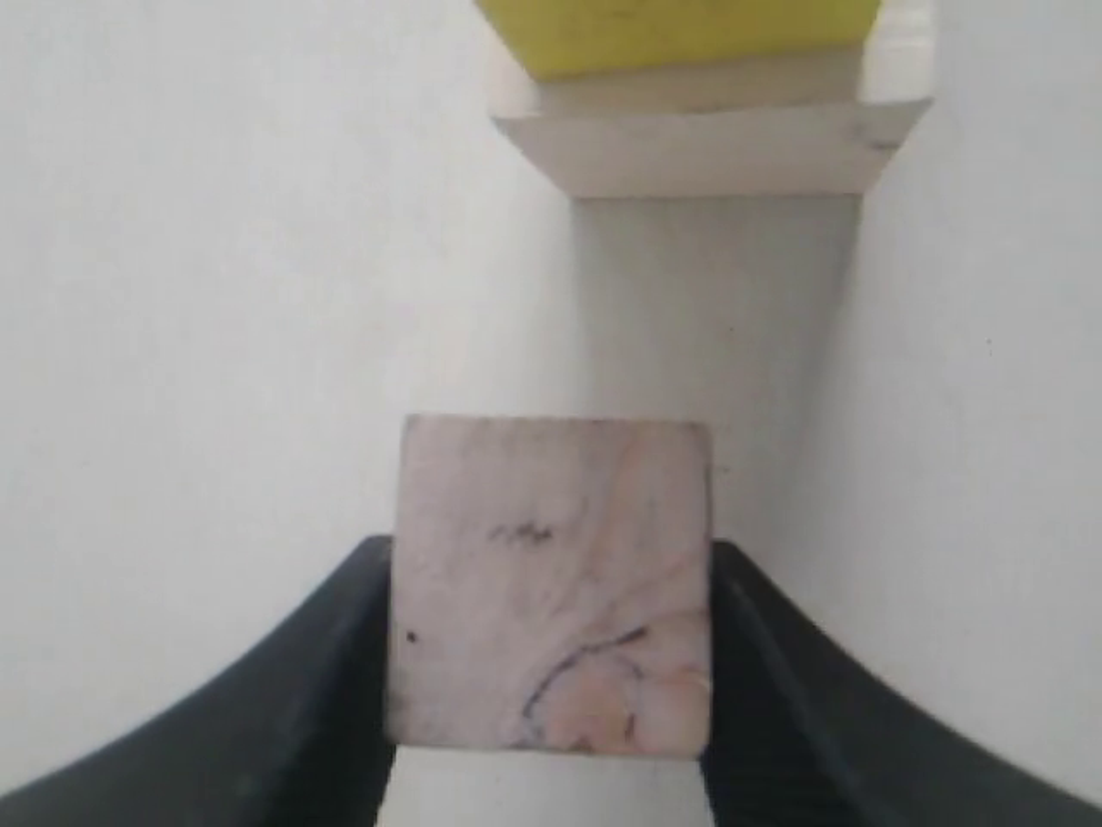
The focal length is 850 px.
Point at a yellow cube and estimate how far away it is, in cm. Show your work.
Pixel: (560, 38)
Opposite edges: (503, 39), (863, 39)
Size in pixels = 863 - 503 = 360 px
Actual size: about 5.9 cm
Distance from the camera = focal length * actual size / size in pixels = 850 * 5.9 / 360 = 13.9 cm
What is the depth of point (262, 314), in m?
0.26
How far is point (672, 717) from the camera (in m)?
0.07
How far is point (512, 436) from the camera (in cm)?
10.2
